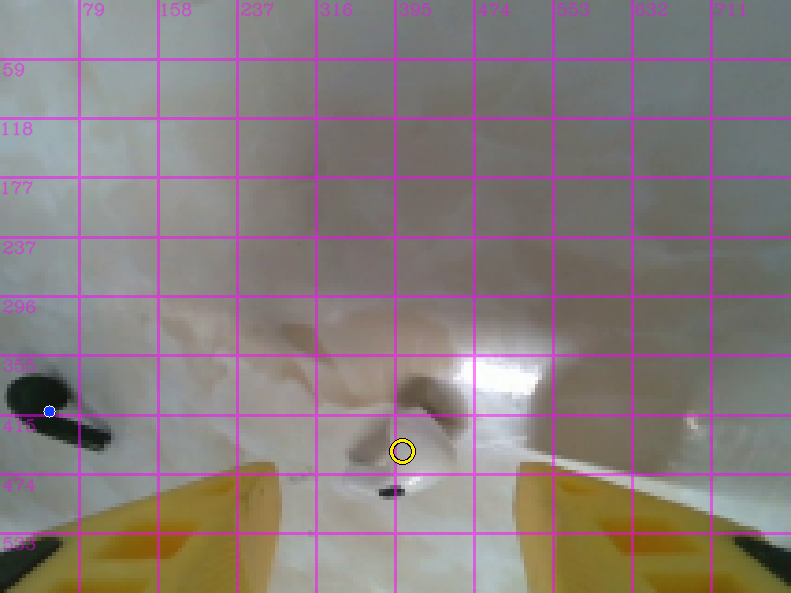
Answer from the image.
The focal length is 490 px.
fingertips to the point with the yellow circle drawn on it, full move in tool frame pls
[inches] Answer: The hand-frame displacement from the fingertips to the point with the yellow circle drawn on it is 0.0in right, 0.0in up and 0.3in forward.
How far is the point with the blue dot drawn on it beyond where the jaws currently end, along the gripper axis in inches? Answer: Along the gripper's pointing direction, the point with the blue dot drawn on it lies ahead of the fingertips by 1.9in.
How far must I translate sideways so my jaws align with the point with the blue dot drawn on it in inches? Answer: The arm's lateral step to align the jaws with the point with the blue dot drawn on it is 4.1in left.
